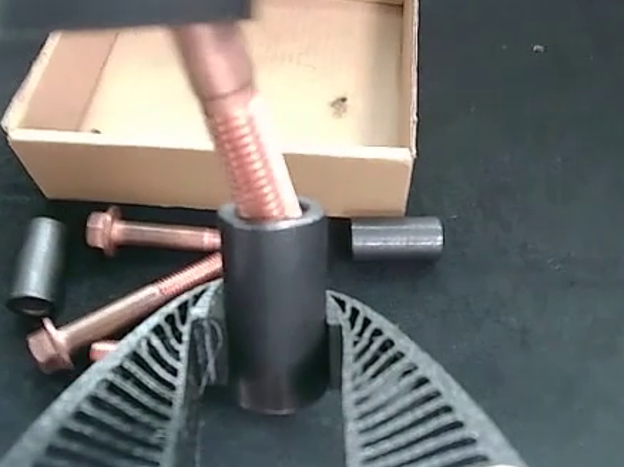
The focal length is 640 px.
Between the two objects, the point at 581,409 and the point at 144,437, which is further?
the point at 581,409

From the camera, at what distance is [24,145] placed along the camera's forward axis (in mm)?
256

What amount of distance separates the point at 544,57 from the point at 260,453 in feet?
0.810

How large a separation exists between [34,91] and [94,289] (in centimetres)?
8.6

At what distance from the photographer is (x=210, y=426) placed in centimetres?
22.3

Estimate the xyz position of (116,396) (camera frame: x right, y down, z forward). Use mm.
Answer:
(-29, 24, 97)

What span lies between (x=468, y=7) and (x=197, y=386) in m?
0.313

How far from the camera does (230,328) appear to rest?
0.407ft

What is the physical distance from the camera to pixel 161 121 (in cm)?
31.0

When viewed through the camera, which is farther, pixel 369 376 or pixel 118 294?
pixel 118 294

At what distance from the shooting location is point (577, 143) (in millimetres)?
299

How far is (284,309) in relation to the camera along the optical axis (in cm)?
11.9

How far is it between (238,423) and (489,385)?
0.291 ft

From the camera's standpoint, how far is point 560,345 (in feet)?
0.783

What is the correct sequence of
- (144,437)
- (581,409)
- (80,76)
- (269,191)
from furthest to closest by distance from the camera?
1. (80,76)
2. (581,409)
3. (269,191)
4. (144,437)

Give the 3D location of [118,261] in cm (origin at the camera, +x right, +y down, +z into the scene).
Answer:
(-7.9, 1.1, 26.5)

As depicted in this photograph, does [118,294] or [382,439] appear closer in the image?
[382,439]

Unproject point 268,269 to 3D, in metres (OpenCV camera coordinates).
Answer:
(-0.008, 0.007, 0.115)

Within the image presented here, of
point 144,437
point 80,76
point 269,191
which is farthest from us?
point 80,76

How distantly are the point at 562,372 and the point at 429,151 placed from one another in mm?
113

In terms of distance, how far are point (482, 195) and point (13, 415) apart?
7.93 inches

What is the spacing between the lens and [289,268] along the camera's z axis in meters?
0.116

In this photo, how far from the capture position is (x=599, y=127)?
0.999ft
